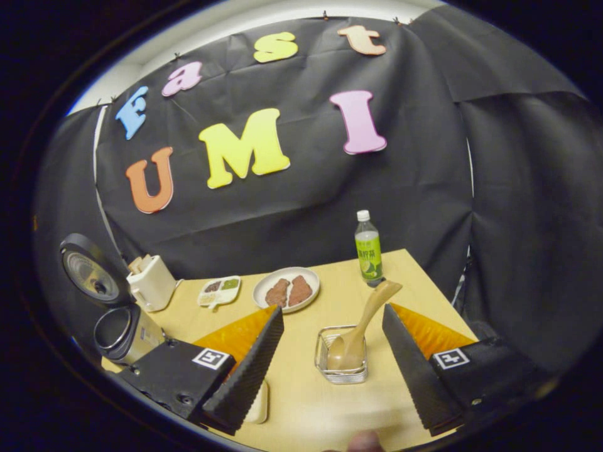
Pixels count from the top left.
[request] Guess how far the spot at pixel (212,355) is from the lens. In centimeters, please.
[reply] 6.7 cm.
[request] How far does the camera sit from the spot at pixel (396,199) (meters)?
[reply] 0.697 m.
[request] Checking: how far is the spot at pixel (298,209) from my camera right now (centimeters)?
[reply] 74.1 cm.
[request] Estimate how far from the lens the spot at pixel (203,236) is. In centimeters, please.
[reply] 79.4 cm.
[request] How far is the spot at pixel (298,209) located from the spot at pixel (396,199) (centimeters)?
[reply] 37.5 cm.
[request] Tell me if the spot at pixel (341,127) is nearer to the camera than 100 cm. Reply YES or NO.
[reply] YES.
